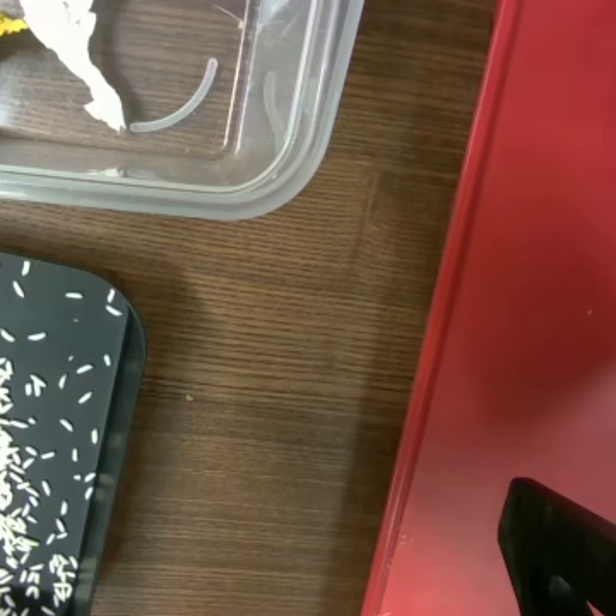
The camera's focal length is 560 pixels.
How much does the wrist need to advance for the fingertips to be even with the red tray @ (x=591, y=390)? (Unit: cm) around 13.1 cm
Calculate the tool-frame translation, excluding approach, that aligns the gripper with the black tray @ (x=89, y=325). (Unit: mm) 56 mm to the left, 27 mm down
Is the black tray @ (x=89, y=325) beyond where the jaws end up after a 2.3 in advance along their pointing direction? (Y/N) Y
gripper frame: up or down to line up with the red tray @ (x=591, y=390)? down
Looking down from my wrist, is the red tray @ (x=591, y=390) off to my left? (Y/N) N
